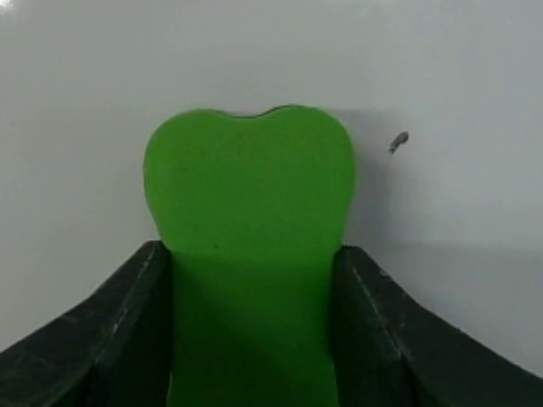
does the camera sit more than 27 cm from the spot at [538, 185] Nope
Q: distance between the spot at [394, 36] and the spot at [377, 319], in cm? Estimated: 7.0 cm.
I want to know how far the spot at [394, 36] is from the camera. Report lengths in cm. It's 15.0 cm away.
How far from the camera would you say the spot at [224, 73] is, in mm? The depth is 154 mm.
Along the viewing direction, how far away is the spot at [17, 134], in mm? 161 mm, roughly.
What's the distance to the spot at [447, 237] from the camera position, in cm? It's 15.8 cm away.
